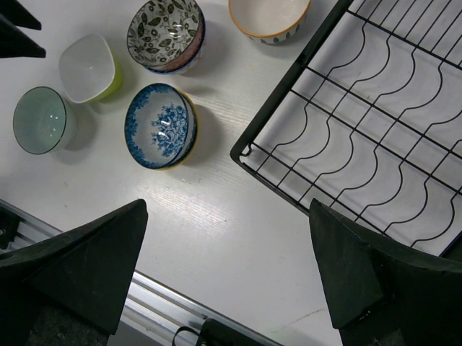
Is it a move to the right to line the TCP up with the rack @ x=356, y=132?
Yes.
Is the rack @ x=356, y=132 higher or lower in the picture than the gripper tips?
Higher.
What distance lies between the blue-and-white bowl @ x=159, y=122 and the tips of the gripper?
12.9 in.
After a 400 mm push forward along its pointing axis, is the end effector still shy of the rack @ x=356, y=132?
No.
